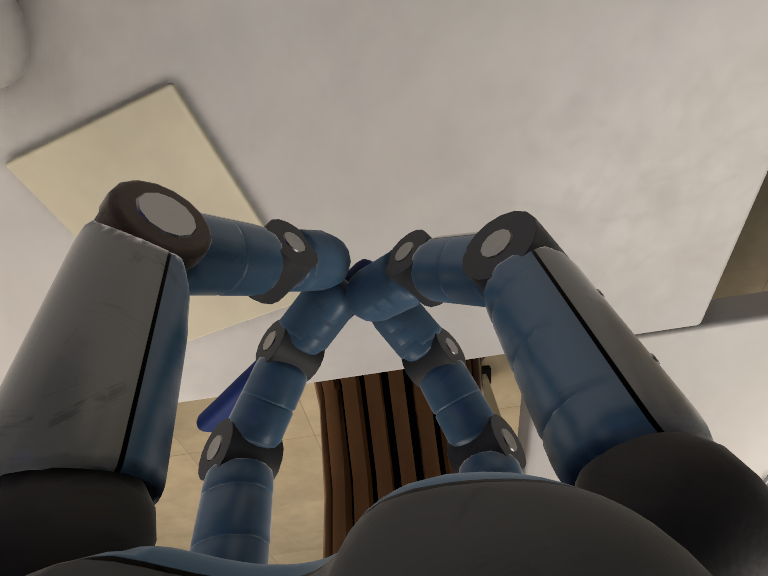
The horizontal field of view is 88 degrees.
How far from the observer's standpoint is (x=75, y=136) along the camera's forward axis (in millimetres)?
308

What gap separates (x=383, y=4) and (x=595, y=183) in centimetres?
23.7

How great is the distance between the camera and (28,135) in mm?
312

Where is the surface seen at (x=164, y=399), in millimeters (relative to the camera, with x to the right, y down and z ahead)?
(-35, 18, 63)

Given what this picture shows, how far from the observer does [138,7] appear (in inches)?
10.60

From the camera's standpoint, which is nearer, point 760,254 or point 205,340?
point 205,340

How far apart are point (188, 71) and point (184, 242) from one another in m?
0.276

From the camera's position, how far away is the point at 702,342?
504mm

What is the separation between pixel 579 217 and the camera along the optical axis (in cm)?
38.6

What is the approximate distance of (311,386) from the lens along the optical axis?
5.304ft

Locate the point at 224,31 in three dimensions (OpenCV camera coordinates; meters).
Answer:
(-0.113, -0.181, 0.280)

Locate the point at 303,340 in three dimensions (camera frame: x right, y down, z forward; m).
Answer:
(-0.030, 0.020, 0.150)

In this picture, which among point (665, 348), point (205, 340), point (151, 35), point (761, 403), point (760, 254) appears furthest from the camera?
point (760, 254)

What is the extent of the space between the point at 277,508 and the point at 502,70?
2.446 metres

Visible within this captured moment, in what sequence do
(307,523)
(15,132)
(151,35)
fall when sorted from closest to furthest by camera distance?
(151,35) < (15,132) < (307,523)

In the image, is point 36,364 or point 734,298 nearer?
point 36,364

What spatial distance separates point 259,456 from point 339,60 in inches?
10.88

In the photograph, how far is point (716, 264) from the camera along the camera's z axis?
431 millimetres

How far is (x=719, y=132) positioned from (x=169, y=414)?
457 millimetres

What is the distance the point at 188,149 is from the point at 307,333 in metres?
0.248

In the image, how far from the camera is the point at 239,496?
0.123m

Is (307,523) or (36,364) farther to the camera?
(307,523)

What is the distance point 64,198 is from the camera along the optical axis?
1.104 feet
